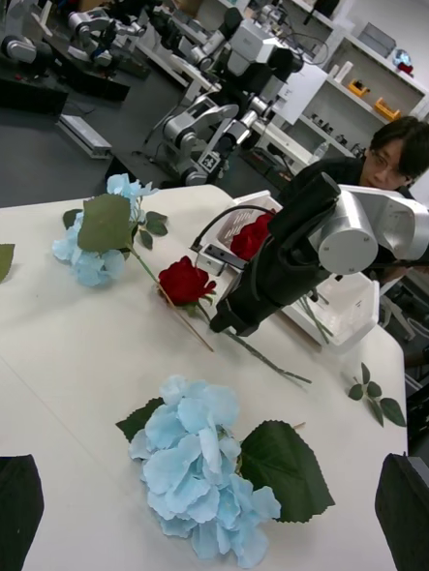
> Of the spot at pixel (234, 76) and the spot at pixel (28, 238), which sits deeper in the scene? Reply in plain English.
My answer is the spot at pixel (234, 76).
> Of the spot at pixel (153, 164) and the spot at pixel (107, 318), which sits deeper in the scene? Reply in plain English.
My answer is the spot at pixel (153, 164).
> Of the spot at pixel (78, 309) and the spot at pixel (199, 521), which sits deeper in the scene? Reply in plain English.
My answer is the spot at pixel (78, 309).
